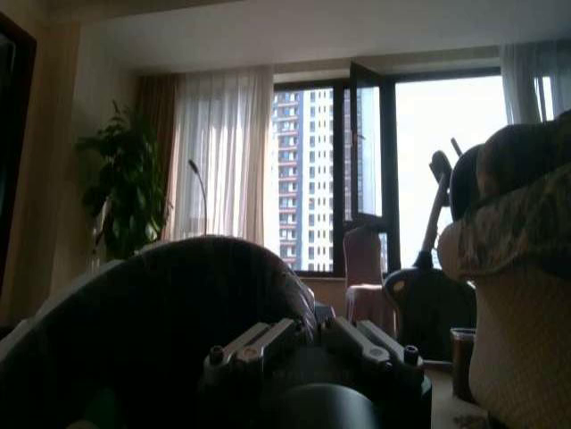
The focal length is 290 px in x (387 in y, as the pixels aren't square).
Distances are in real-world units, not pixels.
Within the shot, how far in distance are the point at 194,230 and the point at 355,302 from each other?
184.3cm

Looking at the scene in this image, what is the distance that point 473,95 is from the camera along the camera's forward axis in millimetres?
3338

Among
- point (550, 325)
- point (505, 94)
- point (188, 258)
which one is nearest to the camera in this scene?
point (188, 258)

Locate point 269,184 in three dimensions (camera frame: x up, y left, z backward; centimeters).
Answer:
(31.5, 20.8, -337.8)

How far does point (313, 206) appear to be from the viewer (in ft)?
11.139

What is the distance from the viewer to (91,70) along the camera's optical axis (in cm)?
290.8

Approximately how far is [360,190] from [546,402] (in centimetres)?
256.4

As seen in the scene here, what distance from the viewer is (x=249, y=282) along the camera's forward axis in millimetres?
246

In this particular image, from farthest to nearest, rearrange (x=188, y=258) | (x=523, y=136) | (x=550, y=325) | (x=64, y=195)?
(x=64, y=195) > (x=523, y=136) > (x=550, y=325) > (x=188, y=258)

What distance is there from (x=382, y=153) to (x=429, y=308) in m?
1.625

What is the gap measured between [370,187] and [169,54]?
2.539 metres

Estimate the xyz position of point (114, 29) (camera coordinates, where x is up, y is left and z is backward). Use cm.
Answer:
(142.4, 171.6, -285.0)

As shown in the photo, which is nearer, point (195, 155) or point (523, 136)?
point (523, 136)

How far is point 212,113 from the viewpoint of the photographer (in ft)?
11.731

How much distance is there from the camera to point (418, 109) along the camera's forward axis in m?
3.416

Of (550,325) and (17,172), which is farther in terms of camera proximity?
(17,172)

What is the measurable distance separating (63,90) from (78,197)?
30.18 inches

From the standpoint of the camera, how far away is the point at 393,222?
3.206 metres

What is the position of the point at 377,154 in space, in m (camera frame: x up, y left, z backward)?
(0.581, -1.050, -3.368)

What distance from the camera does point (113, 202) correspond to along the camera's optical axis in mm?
2632

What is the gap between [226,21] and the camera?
2.765 metres

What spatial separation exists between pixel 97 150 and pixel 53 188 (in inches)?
17.55

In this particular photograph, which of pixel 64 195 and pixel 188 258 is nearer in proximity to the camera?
pixel 188 258
